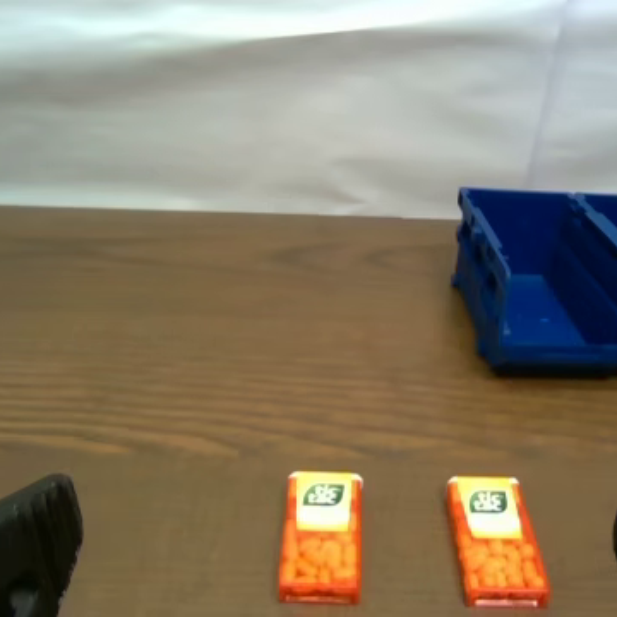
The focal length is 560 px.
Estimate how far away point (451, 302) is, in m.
0.472
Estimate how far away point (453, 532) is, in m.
0.274
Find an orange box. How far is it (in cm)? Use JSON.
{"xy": [506, 581], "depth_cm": 24.9}
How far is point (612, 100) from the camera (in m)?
0.548
